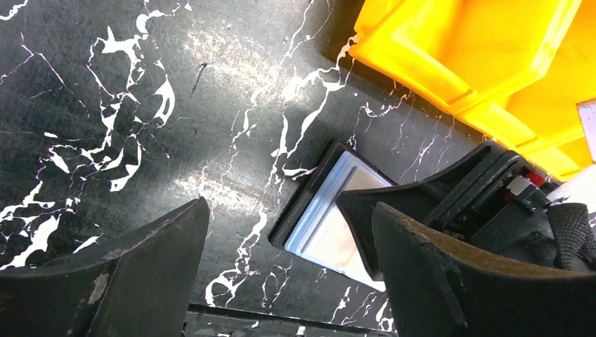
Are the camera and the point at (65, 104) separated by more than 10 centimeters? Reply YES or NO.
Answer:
YES.
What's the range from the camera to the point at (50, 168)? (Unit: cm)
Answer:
Approx. 17.6 centimeters.
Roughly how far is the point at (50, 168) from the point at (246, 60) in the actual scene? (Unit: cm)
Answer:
Approx. 13.6 centimeters.
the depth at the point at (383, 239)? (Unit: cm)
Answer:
Approx. 13.3 centimeters.
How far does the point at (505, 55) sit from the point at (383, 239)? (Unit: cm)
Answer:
Approx. 19.4 centimeters.
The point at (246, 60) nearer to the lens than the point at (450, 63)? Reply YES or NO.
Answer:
YES.
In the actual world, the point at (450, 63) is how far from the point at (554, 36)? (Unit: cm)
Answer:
Approx. 7.2 centimeters.
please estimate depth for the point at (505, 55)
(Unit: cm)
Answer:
Approx. 22.8 centimeters.
